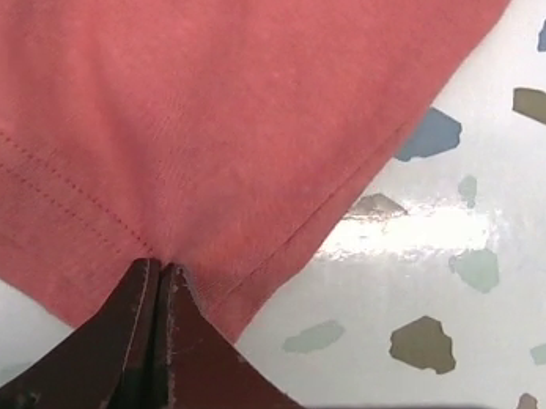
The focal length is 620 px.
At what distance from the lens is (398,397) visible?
0.173 meters

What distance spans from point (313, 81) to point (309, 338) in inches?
2.65

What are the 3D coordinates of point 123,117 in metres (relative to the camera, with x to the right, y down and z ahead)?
(-0.036, -0.021, 0.144)

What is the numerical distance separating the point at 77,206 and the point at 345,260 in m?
0.070

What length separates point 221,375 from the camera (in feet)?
0.273

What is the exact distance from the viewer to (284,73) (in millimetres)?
149

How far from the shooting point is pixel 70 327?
15.4 cm

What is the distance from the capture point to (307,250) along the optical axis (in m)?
0.158

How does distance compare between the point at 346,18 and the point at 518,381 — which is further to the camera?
the point at 518,381

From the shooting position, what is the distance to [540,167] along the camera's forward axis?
0.170 m

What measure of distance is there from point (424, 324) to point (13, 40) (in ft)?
0.420

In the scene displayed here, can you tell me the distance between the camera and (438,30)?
0.510 ft

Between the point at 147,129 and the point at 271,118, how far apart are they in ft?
0.099

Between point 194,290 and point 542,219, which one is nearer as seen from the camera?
point 194,290

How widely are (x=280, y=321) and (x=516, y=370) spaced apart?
67 millimetres

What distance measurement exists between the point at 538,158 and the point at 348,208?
0.174 feet

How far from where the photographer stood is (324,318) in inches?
6.53

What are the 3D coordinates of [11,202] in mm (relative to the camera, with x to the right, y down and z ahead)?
(-64, 0, 143)

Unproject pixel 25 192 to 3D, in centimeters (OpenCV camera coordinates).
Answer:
(-6.0, -0.3, 14.4)

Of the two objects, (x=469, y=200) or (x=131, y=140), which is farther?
(x=469, y=200)

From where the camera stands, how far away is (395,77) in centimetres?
15.5
